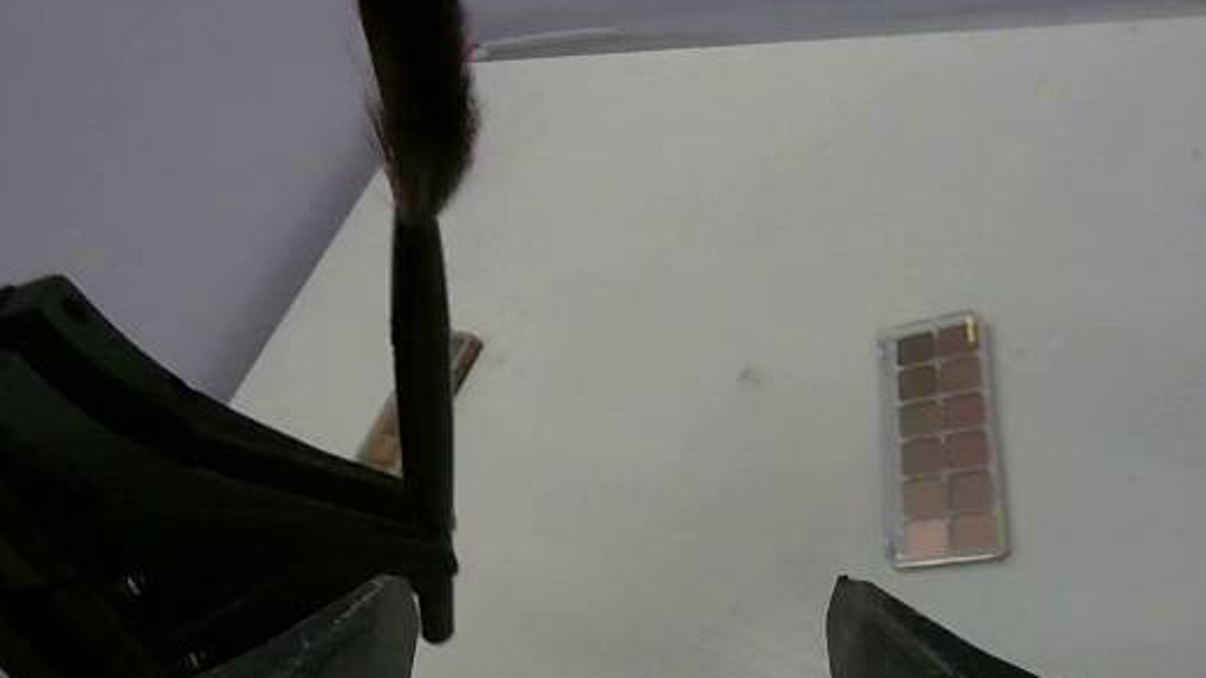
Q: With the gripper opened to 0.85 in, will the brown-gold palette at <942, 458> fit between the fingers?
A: No
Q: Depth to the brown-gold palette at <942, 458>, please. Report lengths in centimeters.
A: Its depth is about 43.0 cm.
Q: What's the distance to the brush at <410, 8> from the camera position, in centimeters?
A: 16.6 cm.
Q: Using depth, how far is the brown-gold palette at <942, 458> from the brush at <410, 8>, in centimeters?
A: Just about 33.6 cm.
